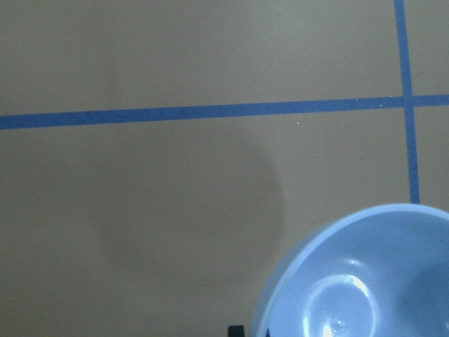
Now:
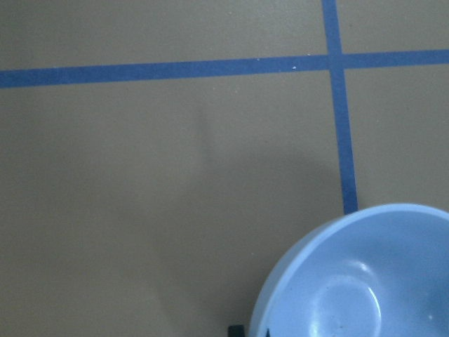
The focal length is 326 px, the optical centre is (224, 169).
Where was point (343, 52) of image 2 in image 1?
[413, 94]
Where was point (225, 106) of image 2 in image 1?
[331, 134]
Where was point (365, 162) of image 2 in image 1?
[427, 177]
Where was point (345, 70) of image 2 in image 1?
[415, 108]
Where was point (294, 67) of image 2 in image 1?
[380, 105]
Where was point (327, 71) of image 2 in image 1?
[403, 108]
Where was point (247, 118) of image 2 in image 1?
[346, 143]
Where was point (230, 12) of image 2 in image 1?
[336, 64]
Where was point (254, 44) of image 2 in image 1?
[352, 88]
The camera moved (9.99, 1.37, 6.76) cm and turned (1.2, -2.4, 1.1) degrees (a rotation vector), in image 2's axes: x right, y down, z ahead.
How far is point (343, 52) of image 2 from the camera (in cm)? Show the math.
In image 1: (413, 94)
Lens distortion: small
Corrected for the turn = (413, 94) rotated by (-1.2, 2.4, -1.1) degrees = (429, 96)
Shift in x = 429 - 343 = 86 px
Pixels from centre = 429 - 224 = 205 px
Depth = (focal length · move right - pixels from centre · move ahead) / shift = (326 · 9.99 - 205 · 6.76) / 86 = (3256.74 - 1385.8) / 86 = 1870.94 / 86 = 21.8 cm
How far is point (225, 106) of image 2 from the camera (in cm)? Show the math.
In image 1: (331, 134)
Lens distortion: small
Corrected for the turn = (331, 134) rotated by (-1.2, 2.4, -1.1) degrees = (345, 138)
Shift in x = 345 - 225 = 120 px
Pixels from centre = 345 - 224 = 121 px
Depth = (focal length · move right - pixels from centre · move ahead) / shift = (326 · 9.99 - 121 · 6.76) / 120 = (3256.74 - 817.96) / 120 = 2438.78 / 120 = 20.3 cm
